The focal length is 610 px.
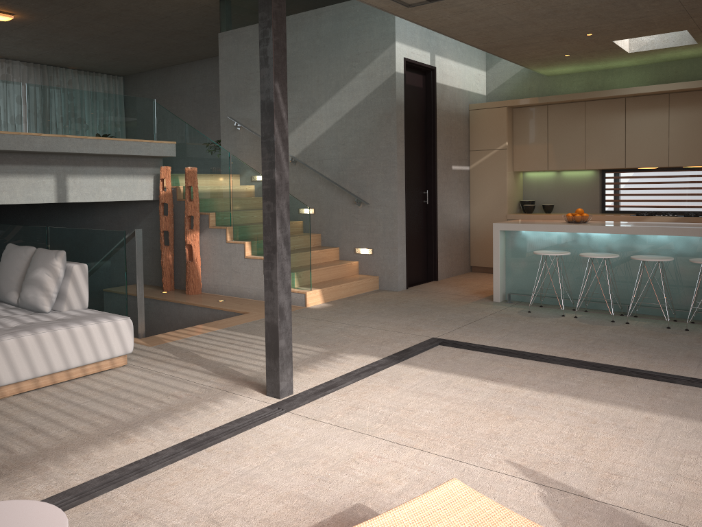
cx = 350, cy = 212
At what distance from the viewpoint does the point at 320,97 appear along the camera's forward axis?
835 centimetres

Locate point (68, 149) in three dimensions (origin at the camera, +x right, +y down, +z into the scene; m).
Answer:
(-3.21, -0.71, 6.89)

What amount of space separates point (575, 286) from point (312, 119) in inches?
162

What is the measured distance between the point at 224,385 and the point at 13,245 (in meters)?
2.54

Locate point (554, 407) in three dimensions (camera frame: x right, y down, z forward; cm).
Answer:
(123, 118, 367)

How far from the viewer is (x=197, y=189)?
25.2 feet

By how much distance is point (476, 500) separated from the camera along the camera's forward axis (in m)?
2.05

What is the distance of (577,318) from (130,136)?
5.72m

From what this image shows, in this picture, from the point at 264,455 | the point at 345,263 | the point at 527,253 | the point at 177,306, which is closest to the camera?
the point at 264,455

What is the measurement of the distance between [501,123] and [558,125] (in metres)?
0.80

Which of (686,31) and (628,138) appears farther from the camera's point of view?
(628,138)

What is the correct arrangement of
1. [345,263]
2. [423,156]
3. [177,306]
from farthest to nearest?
[423,156], [345,263], [177,306]

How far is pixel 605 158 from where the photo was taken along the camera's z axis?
27.2ft

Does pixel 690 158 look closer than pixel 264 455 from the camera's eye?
No

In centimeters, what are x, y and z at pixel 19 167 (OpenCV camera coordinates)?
(-369, -51, 675)

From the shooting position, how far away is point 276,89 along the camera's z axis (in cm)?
375

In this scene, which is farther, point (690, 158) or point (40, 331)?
point (690, 158)

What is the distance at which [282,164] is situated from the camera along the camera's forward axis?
12.5 feet

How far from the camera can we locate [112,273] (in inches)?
214

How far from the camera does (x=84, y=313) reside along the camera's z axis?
4.68m

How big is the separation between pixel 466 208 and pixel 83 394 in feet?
21.1

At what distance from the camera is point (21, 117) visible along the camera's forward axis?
667cm

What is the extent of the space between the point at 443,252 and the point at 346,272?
1.61m
